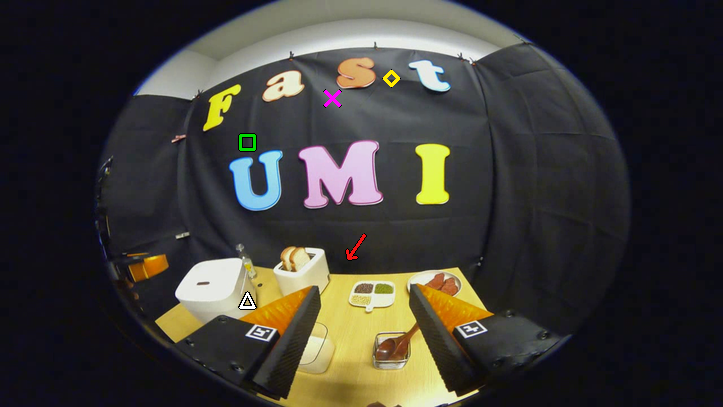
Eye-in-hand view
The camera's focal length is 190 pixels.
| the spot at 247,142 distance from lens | 0.718 meters |
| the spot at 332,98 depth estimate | 0.700 meters |
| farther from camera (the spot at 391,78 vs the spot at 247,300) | The spot at 391,78 |
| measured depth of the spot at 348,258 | 0.862 meters |
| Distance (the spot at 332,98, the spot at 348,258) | 0.876 meters |
